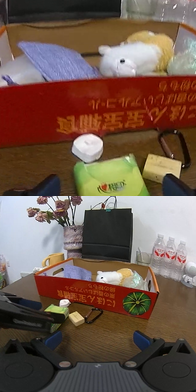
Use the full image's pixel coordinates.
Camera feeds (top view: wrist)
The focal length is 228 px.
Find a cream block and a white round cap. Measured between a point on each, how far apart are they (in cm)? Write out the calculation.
Cream block: at (161, 166), depth: about 19.0 cm
White round cap: at (87, 147), depth: about 20.8 cm
Gap across the image: about 6.7 cm
Depth gap = 20.8 - 19.0 = 1.8 cm
Straight-line distance = sqrt(gap across the image^2 + depth gap^2) = sqrt(6.7^2 + 1.8^2) = 6.9 cm
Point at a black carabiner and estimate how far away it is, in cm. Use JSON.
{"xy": [175, 146], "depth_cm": 22.9}
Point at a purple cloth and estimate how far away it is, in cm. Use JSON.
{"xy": [58, 61], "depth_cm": 25.1}
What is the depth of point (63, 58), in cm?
25.9
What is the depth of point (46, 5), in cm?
43.8
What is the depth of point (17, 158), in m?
0.20
